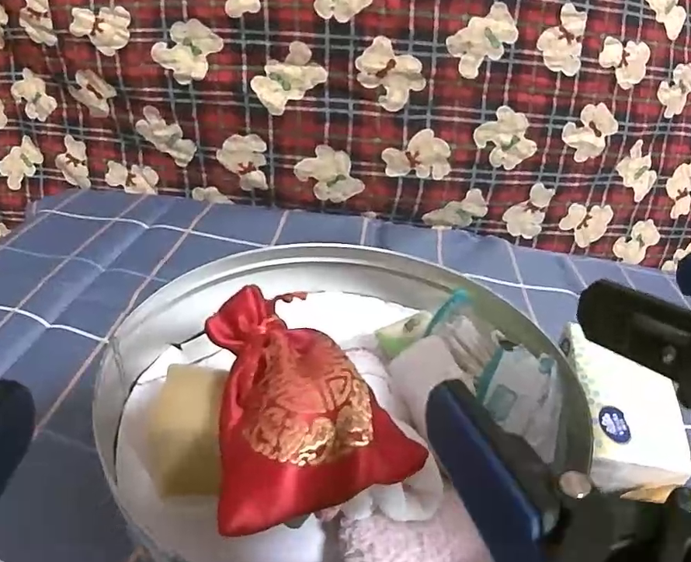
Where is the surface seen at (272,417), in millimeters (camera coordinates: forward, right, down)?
(157, -24, 47)

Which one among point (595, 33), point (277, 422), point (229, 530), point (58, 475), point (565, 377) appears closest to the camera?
point (229, 530)

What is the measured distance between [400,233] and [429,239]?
0.034m

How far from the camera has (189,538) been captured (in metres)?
0.200

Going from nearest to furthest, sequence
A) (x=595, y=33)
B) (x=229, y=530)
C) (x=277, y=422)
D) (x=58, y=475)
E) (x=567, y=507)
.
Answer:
(x=567, y=507) < (x=229, y=530) < (x=277, y=422) < (x=58, y=475) < (x=595, y=33)

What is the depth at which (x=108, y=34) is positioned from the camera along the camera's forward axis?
0.407 m

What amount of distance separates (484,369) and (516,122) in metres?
0.321

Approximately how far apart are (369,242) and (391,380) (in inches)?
10.68

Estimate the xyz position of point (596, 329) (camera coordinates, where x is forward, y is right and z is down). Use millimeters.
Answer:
(131, 78, 15)

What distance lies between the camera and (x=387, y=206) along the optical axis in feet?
1.761

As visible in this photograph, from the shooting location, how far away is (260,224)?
1.661 ft

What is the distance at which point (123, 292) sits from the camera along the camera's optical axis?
1.202ft

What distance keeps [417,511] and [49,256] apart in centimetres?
38.9

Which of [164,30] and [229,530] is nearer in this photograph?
[229,530]

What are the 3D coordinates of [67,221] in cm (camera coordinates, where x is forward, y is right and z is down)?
(45.7, -30.4, -6.5)

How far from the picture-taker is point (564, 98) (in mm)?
454

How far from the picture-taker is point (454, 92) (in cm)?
45.4

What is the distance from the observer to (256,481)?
14.2 cm

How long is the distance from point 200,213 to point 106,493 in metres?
0.354

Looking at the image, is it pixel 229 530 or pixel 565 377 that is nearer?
pixel 229 530

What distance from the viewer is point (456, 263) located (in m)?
0.492

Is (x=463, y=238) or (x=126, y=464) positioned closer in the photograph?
(x=126, y=464)

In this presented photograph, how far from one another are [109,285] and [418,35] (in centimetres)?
37.4
